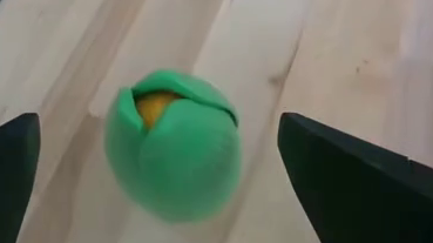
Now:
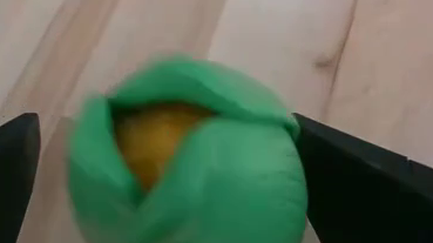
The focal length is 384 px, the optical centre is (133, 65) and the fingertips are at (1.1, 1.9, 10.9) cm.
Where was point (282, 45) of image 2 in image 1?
[246, 66]
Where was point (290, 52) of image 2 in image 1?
[252, 71]
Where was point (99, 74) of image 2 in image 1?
[114, 84]
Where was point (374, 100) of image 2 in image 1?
[308, 107]
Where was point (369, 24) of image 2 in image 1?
[308, 52]
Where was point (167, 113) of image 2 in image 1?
[158, 96]
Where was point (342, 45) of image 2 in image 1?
[288, 67]
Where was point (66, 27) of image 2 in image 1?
[88, 49]
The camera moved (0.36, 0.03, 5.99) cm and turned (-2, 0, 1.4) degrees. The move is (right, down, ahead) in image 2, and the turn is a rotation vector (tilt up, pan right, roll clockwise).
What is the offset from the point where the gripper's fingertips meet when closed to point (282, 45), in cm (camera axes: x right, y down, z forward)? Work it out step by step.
In image 1: (246, 66)
Lens distortion: small
With the camera's turn undone = (246, 66) rotated by (2, 0, -1.4) degrees = (246, 50)
Disparity in x = 246 - 282 = -36 px
Pixels from centre = 246 - 133 = 113 px
Depth = (focal length * move right - pixels from centre * move ahead) / disparity = (384 * 0.36 - 113 * 5.99) / (-36) = (138.24 - 676.87) / (-36) = -538.63 / (-36) = 15.0 cm
Right of the camera = (x - centre x) * depth / focal length = (282 - 133) * 15.0 / 384 = 5.8 cm
Down from the camera = (y - centre y) * depth / focal length = (45 - 65) * 15.0 / 384 = -0.8 cm
Offset = (right, down, depth) - fingertips = (5.8, -0.8, 15.0) - (1.1, 1.9, 10.9) = (4.7, -2.7, 4.1) cm
Would the fingertips close on that exact spot? no
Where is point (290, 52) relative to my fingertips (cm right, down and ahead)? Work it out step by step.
In image 1: (252, 71)
Lens distortion: small
With the camera's turn undone = (252, 71) rotated by (2, 0, -1.4) degrees = (252, 55)
Disparity in x = 252 - 290 = -38 px
Pixels from centre = 252 - 133 = 119 px
Depth = (focal length * move right - pixels from centre * move ahead) / disparity = (384 * 0.36 - 119 * 5.99) / (-38) = (138.24 - 712.81) / (-38) = -574.57 / (-38) = 15.1 cm
Right of the camera = (x - centre x) * depth / focal length = (290 - 133) * 15.1 / 384 = 6.2 cm
Down from the camera = (y - centre y) * depth / focal length = (52 - 65) * 15.1 / 384 = -0.5 cm
Offset = (right, down, depth) - fingertips = (6.2, -0.5, 15.1) - (1.1, 1.9, 10.9) = (5.1, -2.4, 4.2) cm
Would the fingertips close on that exact spot? no
